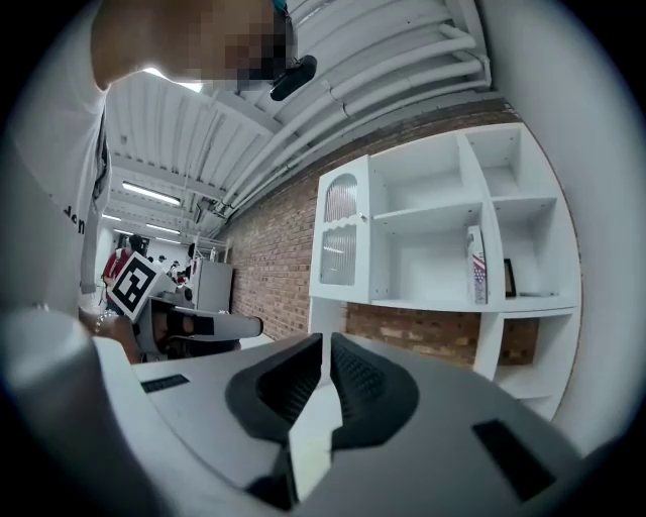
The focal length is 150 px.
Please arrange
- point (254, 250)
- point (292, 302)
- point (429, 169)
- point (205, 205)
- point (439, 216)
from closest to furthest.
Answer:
point (439, 216)
point (429, 169)
point (292, 302)
point (254, 250)
point (205, 205)

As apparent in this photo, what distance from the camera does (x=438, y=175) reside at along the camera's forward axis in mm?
607

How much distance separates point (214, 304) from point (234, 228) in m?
1.552

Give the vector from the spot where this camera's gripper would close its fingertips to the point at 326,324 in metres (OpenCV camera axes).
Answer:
(0.008, 0.289, 0.648)

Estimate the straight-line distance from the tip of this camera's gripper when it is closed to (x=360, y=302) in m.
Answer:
0.440

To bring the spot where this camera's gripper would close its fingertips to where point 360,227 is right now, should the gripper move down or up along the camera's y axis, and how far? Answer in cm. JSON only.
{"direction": "up", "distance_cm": 17.3}

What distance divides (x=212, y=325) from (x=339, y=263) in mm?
523

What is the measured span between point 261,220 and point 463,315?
2189 mm

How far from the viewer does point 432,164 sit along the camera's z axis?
1.837ft

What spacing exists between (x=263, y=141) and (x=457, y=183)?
1976mm

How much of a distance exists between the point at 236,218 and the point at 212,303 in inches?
69.52

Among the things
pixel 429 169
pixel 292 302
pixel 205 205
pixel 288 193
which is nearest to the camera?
pixel 429 169

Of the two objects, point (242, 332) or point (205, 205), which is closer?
point (242, 332)

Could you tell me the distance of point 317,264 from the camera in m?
0.686

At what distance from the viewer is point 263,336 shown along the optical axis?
1353mm

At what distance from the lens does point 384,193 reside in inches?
28.12

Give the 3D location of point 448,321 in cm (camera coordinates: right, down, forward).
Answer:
(55.2, 28.3, 55.0)

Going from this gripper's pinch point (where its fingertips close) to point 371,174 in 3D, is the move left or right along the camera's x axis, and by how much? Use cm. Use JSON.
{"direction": "right", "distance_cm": 21.2}

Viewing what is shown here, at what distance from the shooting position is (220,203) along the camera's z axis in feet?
7.585

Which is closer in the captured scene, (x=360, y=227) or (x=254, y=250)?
(x=360, y=227)

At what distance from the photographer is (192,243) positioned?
91.28 inches

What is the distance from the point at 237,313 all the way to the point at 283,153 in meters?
2.142

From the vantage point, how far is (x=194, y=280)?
1866 mm

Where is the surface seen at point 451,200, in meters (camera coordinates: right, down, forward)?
(0.580, -0.271, 0.563)

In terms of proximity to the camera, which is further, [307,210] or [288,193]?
[288,193]

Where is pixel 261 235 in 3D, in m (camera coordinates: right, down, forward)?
(-0.819, -0.295, 1.843)

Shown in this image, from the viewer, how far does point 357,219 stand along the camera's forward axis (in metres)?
0.585
